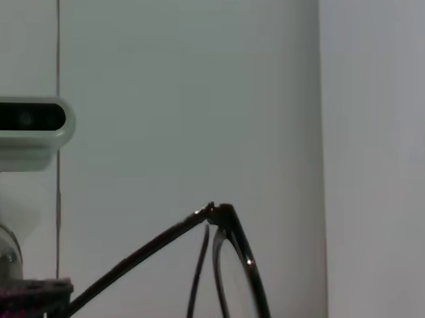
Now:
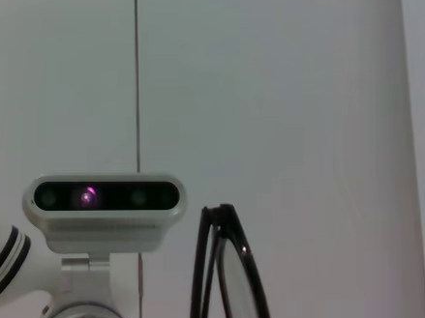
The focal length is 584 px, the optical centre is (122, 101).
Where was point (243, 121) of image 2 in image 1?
[159, 60]
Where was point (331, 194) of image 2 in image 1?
[238, 131]
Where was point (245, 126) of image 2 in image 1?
[160, 65]
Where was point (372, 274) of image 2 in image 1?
[272, 204]
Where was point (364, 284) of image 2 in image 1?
[265, 214]
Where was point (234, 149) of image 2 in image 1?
[149, 87]
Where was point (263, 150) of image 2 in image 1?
[177, 88]
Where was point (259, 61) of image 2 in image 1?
[176, 1]
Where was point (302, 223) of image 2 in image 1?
[211, 158]
